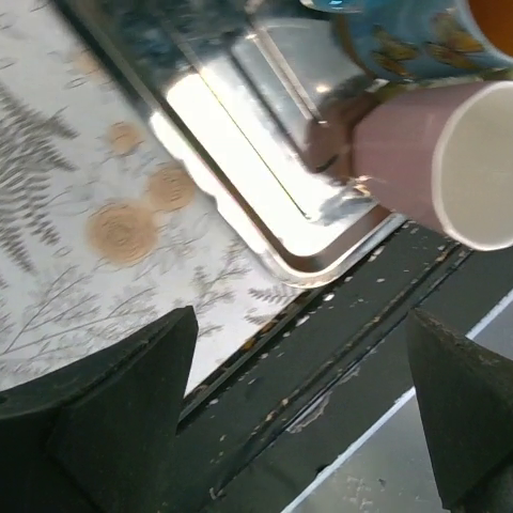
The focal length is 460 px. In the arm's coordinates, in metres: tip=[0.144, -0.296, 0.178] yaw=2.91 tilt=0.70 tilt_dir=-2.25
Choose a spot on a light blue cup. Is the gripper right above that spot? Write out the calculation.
Light blue cup: at (415, 40)
Where the gripper would land: (214, 229)
Gap right in the picture ≈ 0.093 m
Gap up in the picture ≈ 0.107 m
Picture right, in the arm's axes = (cos(yaw), sin(yaw)) = (cos(2.91), sin(2.91)) = (-0.973, 0.230)
Picture up, in the arm's axes = (-sin(yaw), cos(yaw)) = (-0.230, -0.973)
Move = gap right × picture right + gap up × picture up = 0.093 × (-0.973, 0.230) + 0.107 × (-0.230, -0.973) = (-0.115, -0.083) m
Target = tip + move = (0.144, -0.296) + (-0.115, -0.083) = (0.029, -0.379) m
Length of the move = √((-0.115)² + (-0.083)²) = 0.142 m
Lined up (within 0.02 m)? 0.142 ≥ 0.02, so no
